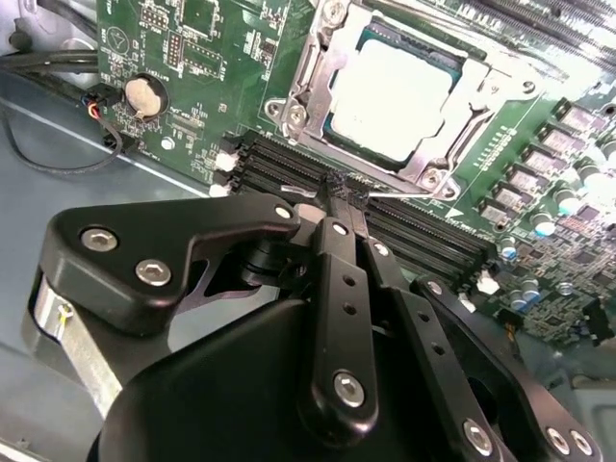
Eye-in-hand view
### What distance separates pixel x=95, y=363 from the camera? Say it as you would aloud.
seven centimetres

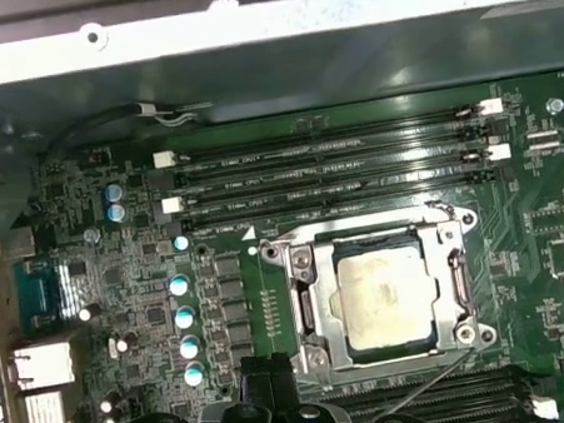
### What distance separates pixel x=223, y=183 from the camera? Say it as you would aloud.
twenty-three centimetres

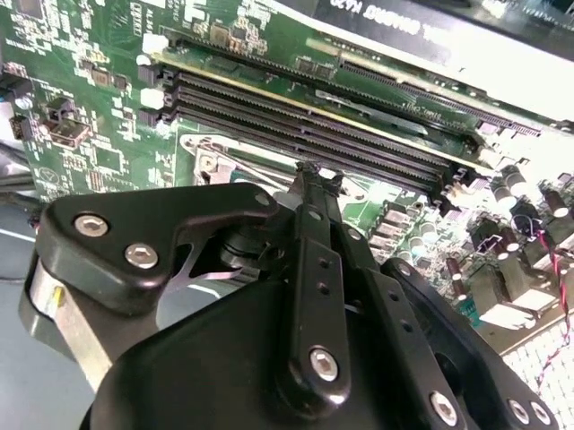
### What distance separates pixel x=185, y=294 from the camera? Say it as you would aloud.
twenty-six centimetres

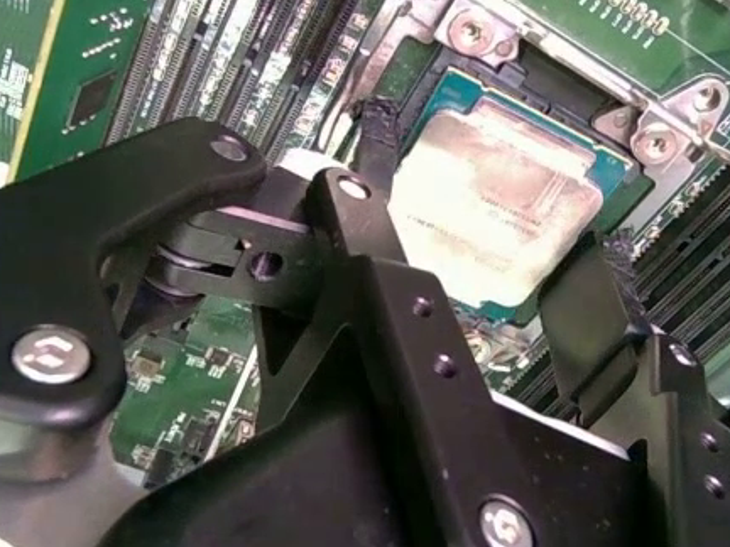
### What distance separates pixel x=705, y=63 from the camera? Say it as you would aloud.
thirteen centimetres

